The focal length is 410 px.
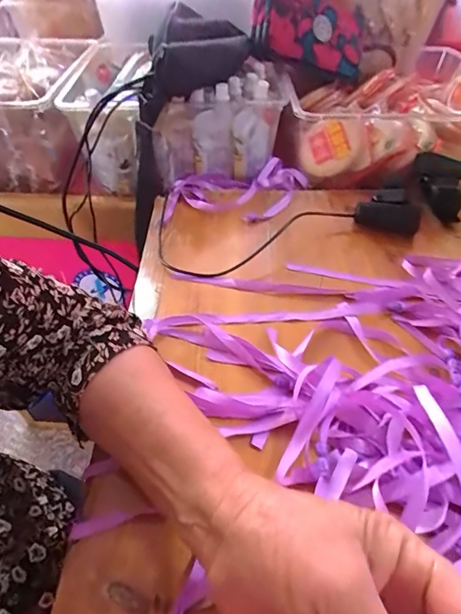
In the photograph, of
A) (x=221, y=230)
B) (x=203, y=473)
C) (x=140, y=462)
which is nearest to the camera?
(x=203, y=473)

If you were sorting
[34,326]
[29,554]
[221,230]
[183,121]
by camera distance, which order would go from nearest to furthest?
[34,326], [29,554], [221,230], [183,121]

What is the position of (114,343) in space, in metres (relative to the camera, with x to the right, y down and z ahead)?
(-0.080, 0.025, 0.286)

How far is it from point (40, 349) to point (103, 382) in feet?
0.176

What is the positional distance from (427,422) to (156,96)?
470mm

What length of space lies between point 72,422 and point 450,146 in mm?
588

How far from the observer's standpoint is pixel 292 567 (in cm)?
15.7

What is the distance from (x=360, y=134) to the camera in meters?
0.525

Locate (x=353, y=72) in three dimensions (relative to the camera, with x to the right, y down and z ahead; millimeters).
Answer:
(200, -380, 671)

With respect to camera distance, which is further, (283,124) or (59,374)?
(283,124)

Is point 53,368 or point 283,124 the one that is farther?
point 283,124

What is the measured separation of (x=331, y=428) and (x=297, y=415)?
26 millimetres

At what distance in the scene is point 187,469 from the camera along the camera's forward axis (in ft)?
0.701

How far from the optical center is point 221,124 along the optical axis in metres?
0.566

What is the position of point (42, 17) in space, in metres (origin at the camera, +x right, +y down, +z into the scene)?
(-0.461, -0.708, 1.014)

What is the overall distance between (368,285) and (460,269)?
0.103 metres

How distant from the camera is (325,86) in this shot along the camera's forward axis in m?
0.679

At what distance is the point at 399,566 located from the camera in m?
0.171

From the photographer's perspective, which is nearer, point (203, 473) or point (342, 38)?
point (203, 473)

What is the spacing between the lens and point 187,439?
224mm

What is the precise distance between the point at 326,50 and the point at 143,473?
661 millimetres

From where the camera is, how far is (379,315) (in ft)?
1.279

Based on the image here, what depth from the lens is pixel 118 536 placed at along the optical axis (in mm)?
264
